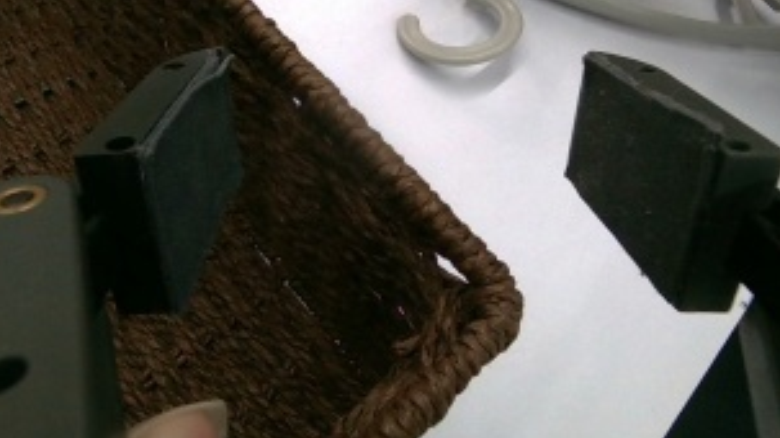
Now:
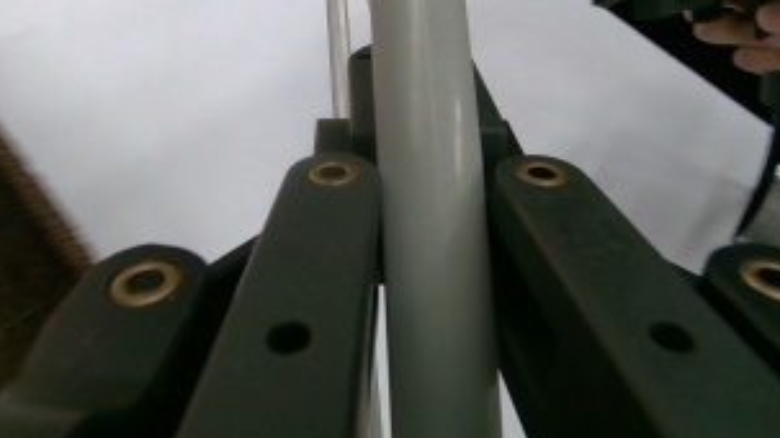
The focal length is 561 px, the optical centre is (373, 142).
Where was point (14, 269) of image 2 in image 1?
[61, 32]
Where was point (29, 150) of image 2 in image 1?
out of view
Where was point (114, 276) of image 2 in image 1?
on the gripper
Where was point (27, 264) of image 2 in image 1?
[74, 28]
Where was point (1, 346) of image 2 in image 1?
[48, 98]
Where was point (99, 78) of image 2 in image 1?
out of view
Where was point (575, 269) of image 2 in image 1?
on the gripper
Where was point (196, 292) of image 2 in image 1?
on the gripper
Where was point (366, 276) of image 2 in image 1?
on the gripper
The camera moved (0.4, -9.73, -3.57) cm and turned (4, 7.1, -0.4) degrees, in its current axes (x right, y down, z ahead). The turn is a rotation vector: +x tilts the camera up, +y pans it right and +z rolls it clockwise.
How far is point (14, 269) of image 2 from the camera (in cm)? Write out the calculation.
Same point in image 1: (61, 32)
Lens distortion: small
With the camera's turn undone = (61, 32) rotated by (-4, -7.1, 0.4) degrees = (-32, 62)
Parallax in y = 62 - 269 = -207 px
Pixels from centre = 62 - 142 = -80 px
Depth = (focal length * move down - pixels from centre * move ahead) / parallax = (561 * (-9.73) - (-80) * (-3.57)) / (-207) = (-5458.53 - 285.6) / (-207) = -5744.13 / (-207) = 27.7 cm
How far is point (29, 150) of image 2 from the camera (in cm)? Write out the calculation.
Same point in image 1: out of view, so can't triangulate
Depth: about 31.8 cm
